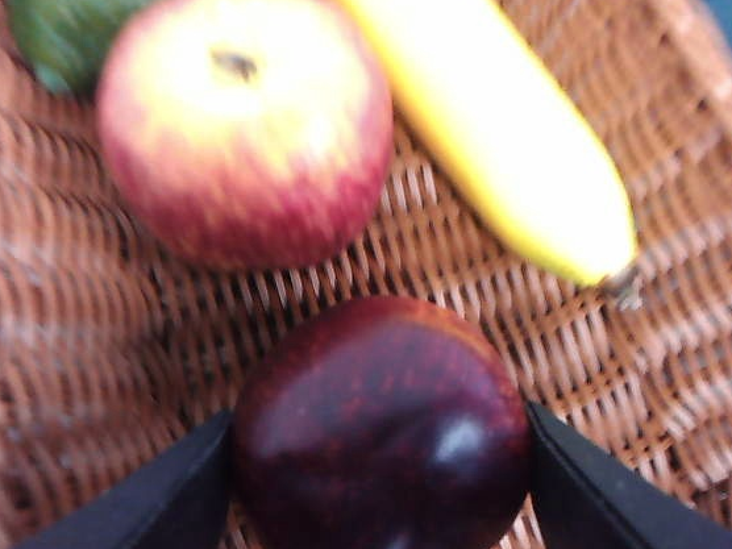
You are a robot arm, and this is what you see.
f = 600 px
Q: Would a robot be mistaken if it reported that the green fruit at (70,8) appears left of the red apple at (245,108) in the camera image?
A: no
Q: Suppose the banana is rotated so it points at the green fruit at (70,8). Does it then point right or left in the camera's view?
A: left
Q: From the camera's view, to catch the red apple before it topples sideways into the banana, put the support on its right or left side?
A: right
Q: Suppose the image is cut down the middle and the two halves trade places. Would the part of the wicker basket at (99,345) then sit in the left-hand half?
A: no
